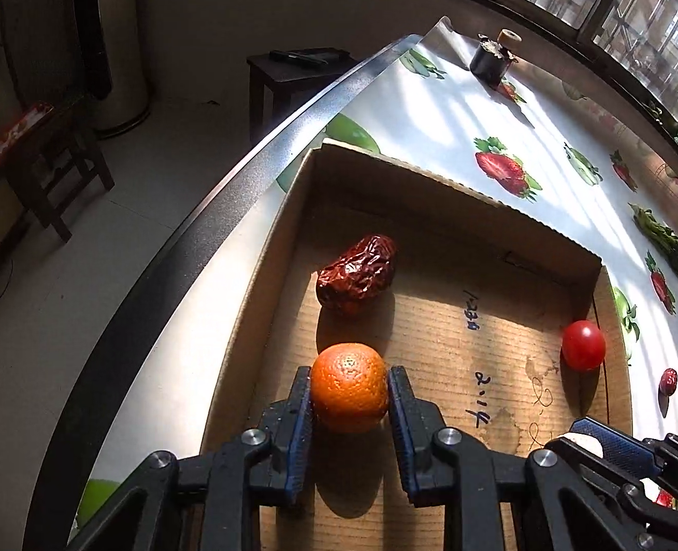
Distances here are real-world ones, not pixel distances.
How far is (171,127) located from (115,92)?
387 millimetres

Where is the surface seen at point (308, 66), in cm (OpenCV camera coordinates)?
(-10.3, -67.8, 86.7)

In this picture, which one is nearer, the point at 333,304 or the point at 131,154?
the point at 333,304

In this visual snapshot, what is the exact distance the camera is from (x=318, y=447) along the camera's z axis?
0.374ft

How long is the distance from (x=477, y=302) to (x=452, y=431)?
4.02 inches

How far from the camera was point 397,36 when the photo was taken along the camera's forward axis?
0.912 meters

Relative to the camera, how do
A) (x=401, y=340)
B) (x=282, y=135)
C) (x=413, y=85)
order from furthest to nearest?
1. (x=413, y=85)
2. (x=282, y=135)
3. (x=401, y=340)

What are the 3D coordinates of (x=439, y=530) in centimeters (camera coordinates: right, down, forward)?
(4.4, 11.3, 10.2)

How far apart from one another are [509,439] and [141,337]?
0.599 ft

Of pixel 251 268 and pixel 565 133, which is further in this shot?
pixel 565 133

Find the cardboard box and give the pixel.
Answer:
(458,219)

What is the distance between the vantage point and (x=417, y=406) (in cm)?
8.9

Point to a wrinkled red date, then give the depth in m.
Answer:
[357, 274], 0.128 m

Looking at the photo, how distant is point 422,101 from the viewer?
283mm

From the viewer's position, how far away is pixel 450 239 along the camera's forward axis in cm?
17.3

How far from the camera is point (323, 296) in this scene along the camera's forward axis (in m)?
0.130

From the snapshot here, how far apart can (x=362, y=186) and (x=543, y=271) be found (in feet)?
0.425

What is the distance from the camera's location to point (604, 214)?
0.270m

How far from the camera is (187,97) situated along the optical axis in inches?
55.99
